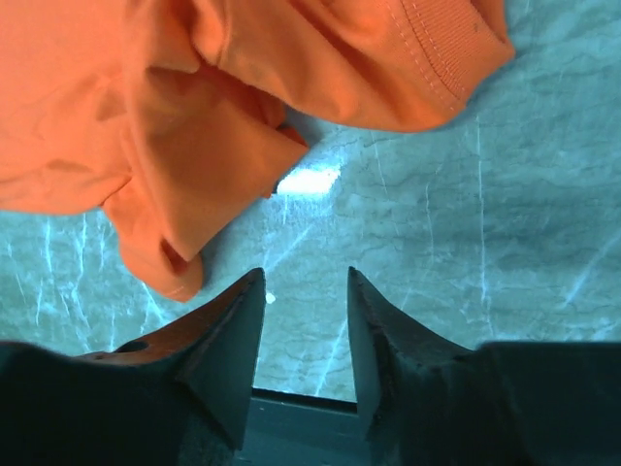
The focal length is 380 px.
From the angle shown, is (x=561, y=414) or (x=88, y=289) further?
(x=88, y=289)

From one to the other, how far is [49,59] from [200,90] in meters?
0.133

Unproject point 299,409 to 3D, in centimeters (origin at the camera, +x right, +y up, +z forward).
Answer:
(-1.2, -11.7, 25.0)

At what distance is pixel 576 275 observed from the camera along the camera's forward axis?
0.167m

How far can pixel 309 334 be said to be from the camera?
0.735 ft

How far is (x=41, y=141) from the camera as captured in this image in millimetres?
224

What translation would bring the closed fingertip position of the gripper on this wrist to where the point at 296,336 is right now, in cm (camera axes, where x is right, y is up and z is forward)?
(-0.8, -4.4, 7.8)

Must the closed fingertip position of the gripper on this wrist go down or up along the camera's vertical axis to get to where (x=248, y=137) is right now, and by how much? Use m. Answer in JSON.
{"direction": "up", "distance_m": 0.056}

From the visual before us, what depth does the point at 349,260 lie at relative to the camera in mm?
197

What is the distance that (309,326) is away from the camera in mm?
222

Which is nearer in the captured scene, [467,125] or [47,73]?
[467,125]

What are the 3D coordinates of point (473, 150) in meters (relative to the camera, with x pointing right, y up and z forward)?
(0.066, 0.034, 0.160)

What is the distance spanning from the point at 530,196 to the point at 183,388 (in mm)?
154

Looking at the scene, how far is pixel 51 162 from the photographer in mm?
223

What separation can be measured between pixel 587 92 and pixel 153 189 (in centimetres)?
16.7

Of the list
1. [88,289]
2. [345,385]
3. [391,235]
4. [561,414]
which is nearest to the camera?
[561,414]

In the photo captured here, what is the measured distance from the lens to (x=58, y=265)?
26.7cm

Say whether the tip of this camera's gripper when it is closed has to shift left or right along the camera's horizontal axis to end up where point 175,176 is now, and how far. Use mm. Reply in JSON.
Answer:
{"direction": "left", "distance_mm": 49}

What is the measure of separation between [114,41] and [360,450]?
10.90 inches

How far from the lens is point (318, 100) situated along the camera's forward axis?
0.138 m

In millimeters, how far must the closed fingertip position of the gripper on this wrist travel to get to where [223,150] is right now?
60

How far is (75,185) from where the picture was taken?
0.701 feet

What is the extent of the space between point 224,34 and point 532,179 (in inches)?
5.13

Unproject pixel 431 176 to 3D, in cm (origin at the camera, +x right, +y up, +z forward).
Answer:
(5.0, 2.4, 16.9)

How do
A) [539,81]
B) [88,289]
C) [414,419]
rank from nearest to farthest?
[414,419], [539,81], [88,289]

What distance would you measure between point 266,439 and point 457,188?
221 millimetres
